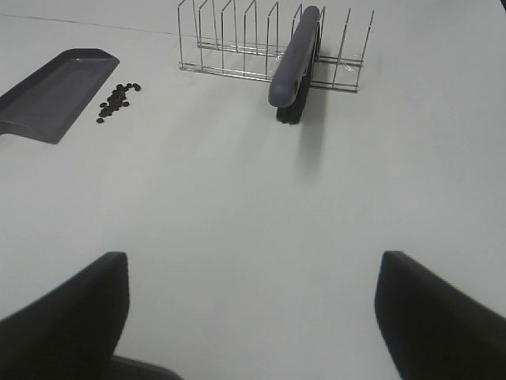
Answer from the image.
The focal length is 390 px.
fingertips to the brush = 366 mm
